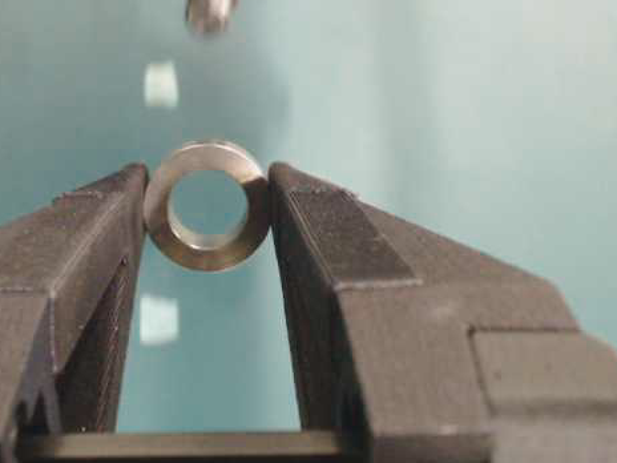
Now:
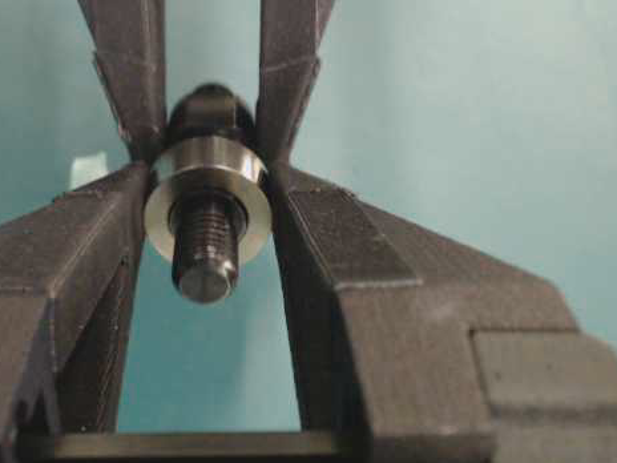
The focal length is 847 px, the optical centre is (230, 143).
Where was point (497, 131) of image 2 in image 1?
[486, 45]
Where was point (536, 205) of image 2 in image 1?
[518, 105]
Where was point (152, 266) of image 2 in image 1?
hidden
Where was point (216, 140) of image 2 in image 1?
moved
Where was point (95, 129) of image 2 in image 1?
[144, 42]
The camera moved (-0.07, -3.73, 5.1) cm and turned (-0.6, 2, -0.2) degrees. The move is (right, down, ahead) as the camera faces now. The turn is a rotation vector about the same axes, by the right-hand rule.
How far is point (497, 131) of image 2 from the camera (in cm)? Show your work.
Same point in image 1: (486, 45)
Lens distortion: small
Corrected for the turn = (486, 45) rotated by (0.6, -2, 0.2) degrees = (455, 38)
Shift in y = 38 - 131 = -93 px
Pixels from centre = 38 - 143 = -105 px
Depth = (focal length × move down - pixels from centre × move ahead) / shift = (847 × (-3.73) - (-105) × 5.1) / (-93) = (-3159.31 - (-535.5)) / (-93) = -2623.81 / (-93) = 28.2 cm
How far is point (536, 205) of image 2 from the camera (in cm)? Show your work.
Same point in image 1: (518, 105)
Lens distortion: small
Corrected for the turn = (518, 105) rotated by (0.6, -2, 0.2) degrees = (486, 98)
Shift in y = 98 - 205 = -107 px
Pixels from centre = 98 - 143 = -45 px
Depth = (focal length × move down - pixels from centre × move ahead) / shift = (847 × (-3.73) - (-45) × 5.1) / (-107) = (-3159.31 - (-229.5)) / (-107) = -2929.81 / (-107) = 27.4 cm
